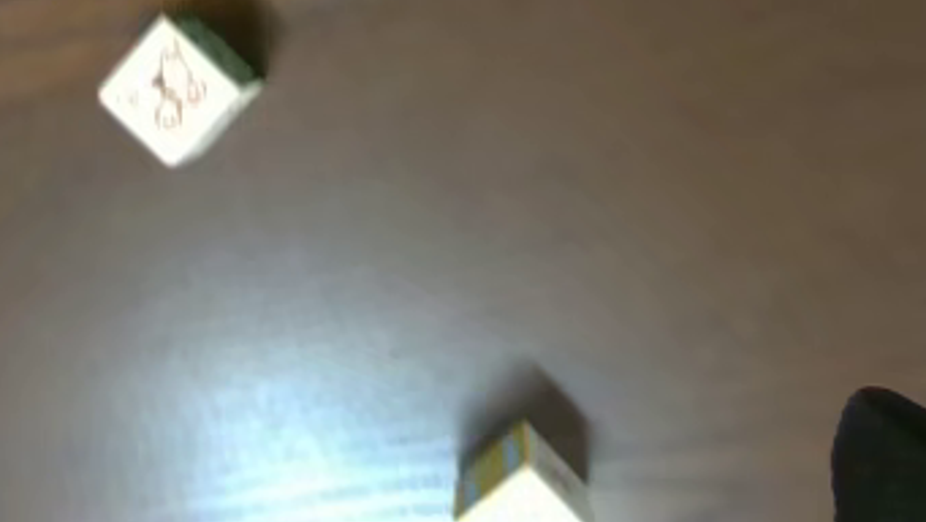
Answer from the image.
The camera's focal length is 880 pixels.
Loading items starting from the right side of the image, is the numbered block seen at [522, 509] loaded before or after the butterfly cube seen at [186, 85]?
before
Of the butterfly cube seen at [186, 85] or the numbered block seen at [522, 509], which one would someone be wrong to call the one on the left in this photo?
the numbered block
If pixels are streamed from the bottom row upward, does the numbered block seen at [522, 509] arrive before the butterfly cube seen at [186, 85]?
yes
